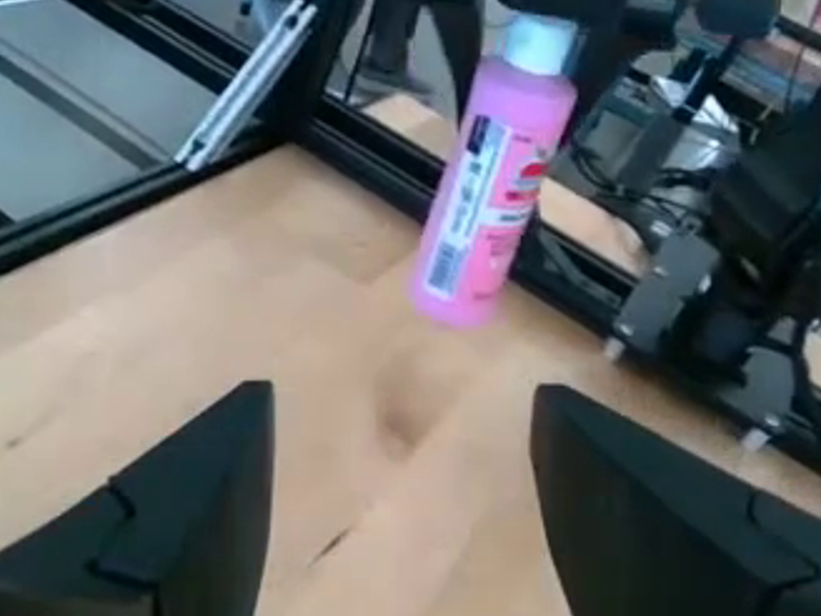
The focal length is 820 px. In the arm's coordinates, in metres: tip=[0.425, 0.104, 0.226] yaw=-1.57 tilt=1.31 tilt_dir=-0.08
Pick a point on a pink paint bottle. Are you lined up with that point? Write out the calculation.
Pink paint bottle: pixel (486, 199)
Spot straight below the gripper: below the picture
Error right in the picture ≈ 0.090 m
Error up in the picture ≈ 0.253 m
Picture right, in the arm's axes = (cos(yaw), sin(yaw)) = (cos(-1.57), sin(-1.57)) = (0.001, -1.000)
Picture up, in the arm's axes = (-sin(yaw), cos(yaw)) = (1.000, 0.001)
Move = error right × picture right + error up × picture up = 0.090 × (0.001, -1.000) + 0.253 × (1.000, 0.001) = (0.253, -0.090) m
New position = tip + move = (0.425, 0.104) + (0.253, -0.090) = (0.678, 0.014) m
Length of the move = √(0.253² + (-0.090)²) = 0.269 m
Lined up (within 0.02 m)? 0.269 ≥ 0.02, so no
